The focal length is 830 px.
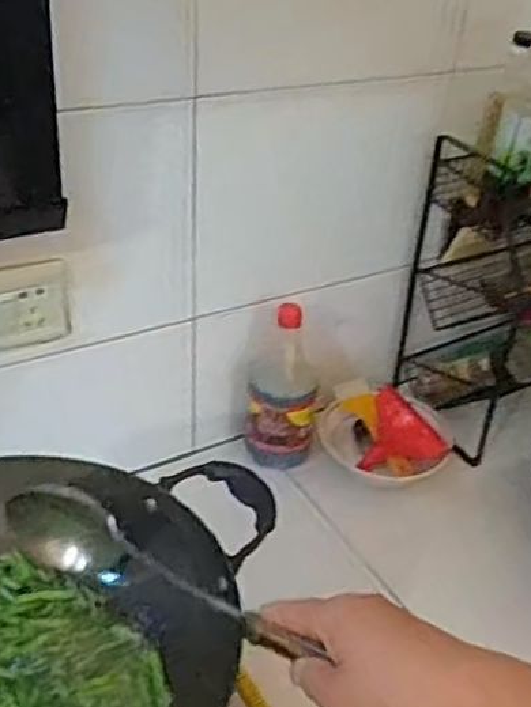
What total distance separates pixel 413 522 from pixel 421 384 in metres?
0.217

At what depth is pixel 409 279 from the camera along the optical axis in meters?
1.114

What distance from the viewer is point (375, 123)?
1.044 meters

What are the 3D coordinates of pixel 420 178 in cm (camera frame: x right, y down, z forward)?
(19.6, -22.0, 105.0)

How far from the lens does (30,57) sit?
2.219 feet

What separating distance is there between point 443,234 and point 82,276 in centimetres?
46.9

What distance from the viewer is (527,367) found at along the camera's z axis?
3.343 feet

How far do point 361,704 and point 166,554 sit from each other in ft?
0.924

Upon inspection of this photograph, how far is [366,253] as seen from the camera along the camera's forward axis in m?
1.123

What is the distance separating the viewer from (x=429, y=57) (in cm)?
97.2

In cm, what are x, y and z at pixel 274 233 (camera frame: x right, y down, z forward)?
(1.3, -16.3, 114.5)

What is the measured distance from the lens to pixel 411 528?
1011 mm

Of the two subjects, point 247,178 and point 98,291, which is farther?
point 247,178

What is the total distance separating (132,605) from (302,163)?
2.080 ft

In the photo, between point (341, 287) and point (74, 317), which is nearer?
point (74, 317)

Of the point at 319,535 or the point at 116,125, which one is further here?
the point at 319,535

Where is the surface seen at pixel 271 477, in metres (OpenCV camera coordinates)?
(0.008, 0.157, 1.043)

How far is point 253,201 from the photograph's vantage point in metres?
1.136

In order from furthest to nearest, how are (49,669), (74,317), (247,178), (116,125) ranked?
(247,178)
(74,317)
(116,125)
(49,669)

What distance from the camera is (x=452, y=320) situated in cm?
109.2

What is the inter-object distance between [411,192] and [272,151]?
0.190 meters

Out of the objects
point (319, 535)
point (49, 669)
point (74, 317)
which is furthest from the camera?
point (319, 535)

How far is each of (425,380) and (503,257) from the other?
21.7 centimetres
